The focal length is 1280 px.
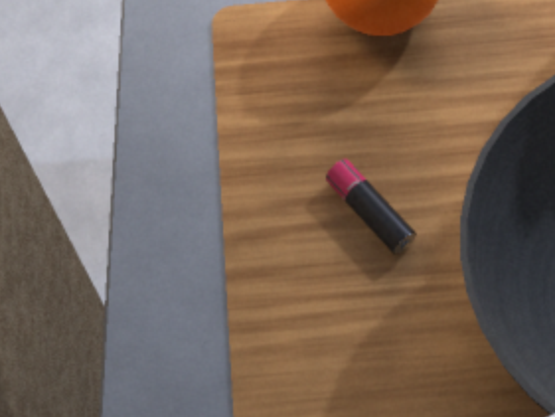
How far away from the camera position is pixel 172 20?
0.663m

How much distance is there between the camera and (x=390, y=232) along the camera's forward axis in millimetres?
584

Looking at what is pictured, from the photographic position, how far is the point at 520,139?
22.02 inches

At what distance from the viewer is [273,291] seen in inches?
23.21
